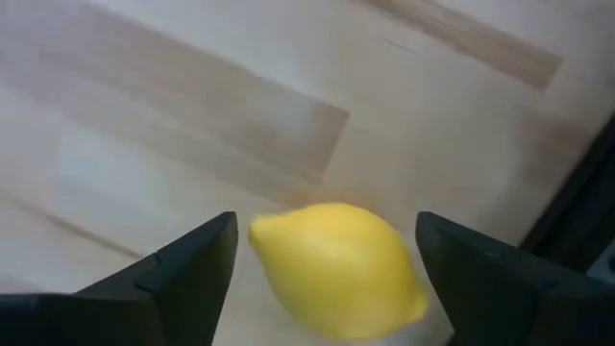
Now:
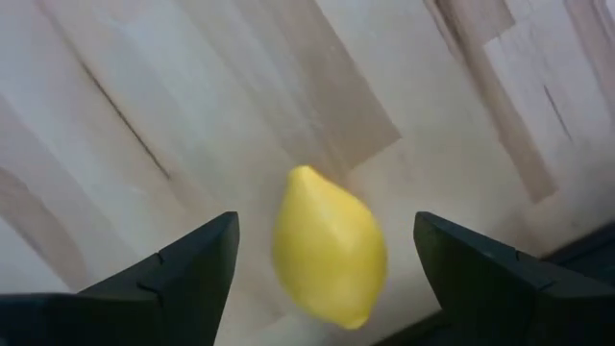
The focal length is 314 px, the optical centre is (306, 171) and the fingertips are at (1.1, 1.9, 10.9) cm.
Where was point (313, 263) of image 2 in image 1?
[323, 297]
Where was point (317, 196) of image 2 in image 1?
[296, 226]
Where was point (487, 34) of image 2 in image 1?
out of view
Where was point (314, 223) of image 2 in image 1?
[311, 259]
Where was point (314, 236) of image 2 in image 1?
[316, 273]
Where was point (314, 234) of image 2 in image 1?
[315, 271]
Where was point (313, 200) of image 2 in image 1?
[295, 232]
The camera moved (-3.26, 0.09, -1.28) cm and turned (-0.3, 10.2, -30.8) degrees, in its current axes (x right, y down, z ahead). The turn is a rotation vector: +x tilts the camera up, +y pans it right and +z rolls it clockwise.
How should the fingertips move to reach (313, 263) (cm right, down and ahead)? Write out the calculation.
In image 1: (323, 297)
Lens distortion: small
Without the rotation = (323, 297) rotated by (0.3, -10.2, 30.8) degrees = (201, 274)
Disparity in x = 201 − 313 = -112 px
Pixels from centre = 201 − 306 = -105 px
Depth = (focal length × move right − pixels from centre × move ahead) ÷ disparity = (314 × (-3.26) − (-105) × (-1.28)) ÷ (-112) = (-1023.64 − 134.4) ÷ (-112) = -1158.04 ÷ (-112) = 10.3 cm
Right of the camera = (x − centre x) × depth ÷ focal length = (313 − 306) × 10.3 ÷ 314 = 0.2 cm
Down from the camera = (y − centre y) × depth ÷ focal length = (263 − 171) × 10.3 ÷ 314 = 3.0 cm
Offset = (right, down, depth) − fingertips = (0.2, 3.0, 10.3) − (1.1, 1.9, 10.9) = (-0.9, 1.1, -0.6) cm
Between the fingers? yes
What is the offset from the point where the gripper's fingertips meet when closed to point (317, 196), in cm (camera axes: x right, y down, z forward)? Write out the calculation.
In image 1: (296, 226)
Lens distortion: small
Without the rotation = (296, 226) rotated by (0.3, -10.2, 30.8) degrees = (214, 198)
Disparity in x = 214 − 317 = -103 px
Pixels from centre = 214 − 306 = -92 px
Depth = (focal length × move right − pixels from centre × move ahead) ÷ disparity = (314 × (-3.26) − (-92) × (-1.28)) ÷ (-103) = (-1023.64 − 117.76) ÷ (-103) = -1141.4 ÷ (-103) = 11.1 cm
Right of the camera = (x − centre x) × depth ÷ focal length = (317 − 306) × 11.1 ÷ 314 = 0.4 cm
Down from the camera = (y − centre y) × depth ÷ focal length = (196 − 171) × 11.1 ÷ 314 = 0.9 cm
Offset = (right, down, depth) − fingertips = (0.4, 0.9, 11.1) − (1.1, 1.9, 10.9) = (-0.7, -1.0, 0.2) cm
Between the fingers? maybe
